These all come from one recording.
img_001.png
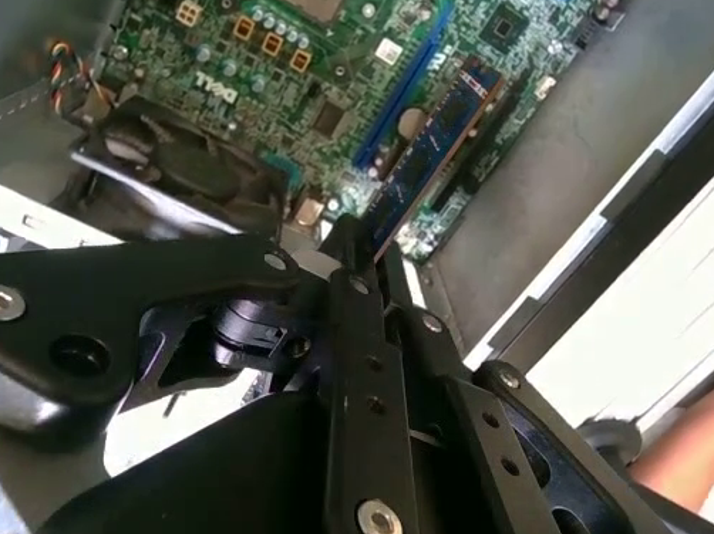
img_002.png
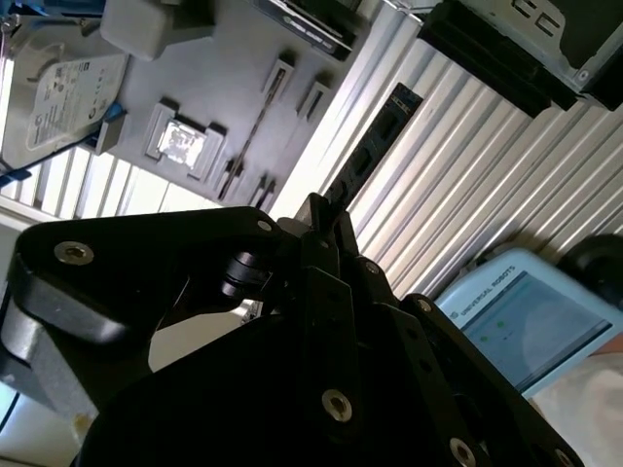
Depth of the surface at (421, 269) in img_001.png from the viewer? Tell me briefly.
40.8 centimetres from the camera.
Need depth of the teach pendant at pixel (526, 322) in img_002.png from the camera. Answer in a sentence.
It's 45.4 centimetres away.
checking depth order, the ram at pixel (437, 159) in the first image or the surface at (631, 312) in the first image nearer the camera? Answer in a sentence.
The ram at pixel (437, 159) in the first image is closer.
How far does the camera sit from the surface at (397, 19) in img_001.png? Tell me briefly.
32.8 centimetres, roughly.
